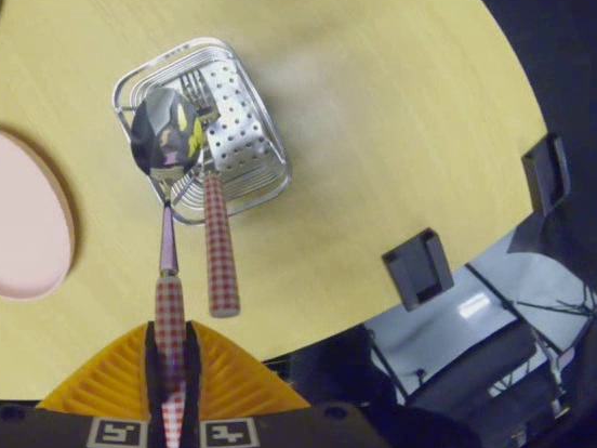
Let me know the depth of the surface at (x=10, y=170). About 24.4 centimeters.
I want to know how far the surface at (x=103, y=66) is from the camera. About 23.2 centimeters.
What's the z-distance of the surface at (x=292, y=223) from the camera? About 30.0 centimeters.
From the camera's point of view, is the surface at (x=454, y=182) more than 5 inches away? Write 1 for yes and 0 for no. 1
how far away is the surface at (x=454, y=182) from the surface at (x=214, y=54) About 25.3 centimeters.
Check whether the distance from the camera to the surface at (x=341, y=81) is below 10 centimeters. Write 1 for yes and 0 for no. 0
